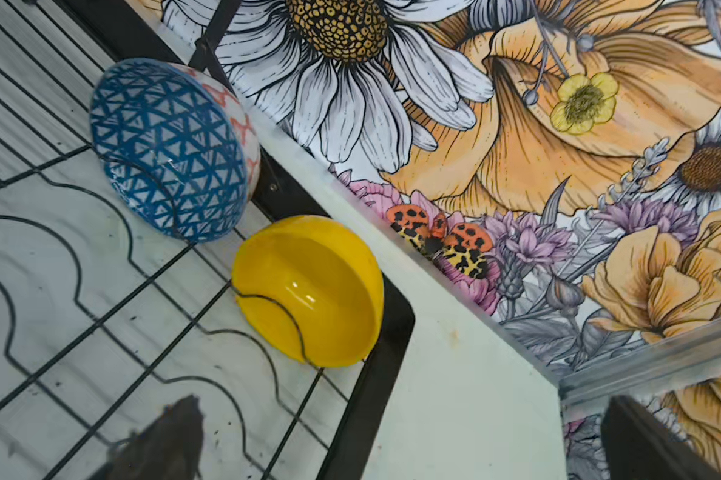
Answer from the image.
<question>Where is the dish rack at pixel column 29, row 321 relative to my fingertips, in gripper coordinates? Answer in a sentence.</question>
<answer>In the end effector's own frame, reaching the dish rack at pixel column 29, row 321 takes a move of 7.7 inches to the left, 2.7 inches down and 4.1 inches forward.</answer>
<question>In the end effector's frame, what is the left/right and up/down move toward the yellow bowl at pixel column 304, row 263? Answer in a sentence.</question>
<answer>In the gripper's own frame, pointing the fingers straight at the yellow bowl at pixel column 304, row 263 calls for a shift of 2.8 inches to the left and 3.8 inches down.</answer>
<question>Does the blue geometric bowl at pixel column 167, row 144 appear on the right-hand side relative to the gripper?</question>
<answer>Nope.</answer>
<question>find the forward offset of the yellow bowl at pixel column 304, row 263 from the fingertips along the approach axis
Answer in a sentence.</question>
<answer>Only counting the approach direction, the yellow bowl at pixel column 304, row 263 is forward of the fingertip plane by 7.4 inches.</answer>
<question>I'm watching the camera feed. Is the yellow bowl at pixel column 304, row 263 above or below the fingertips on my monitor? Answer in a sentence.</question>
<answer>In the shot, the yellow bowl at pixel column 304, row 263 is above the fingertips.</answer>
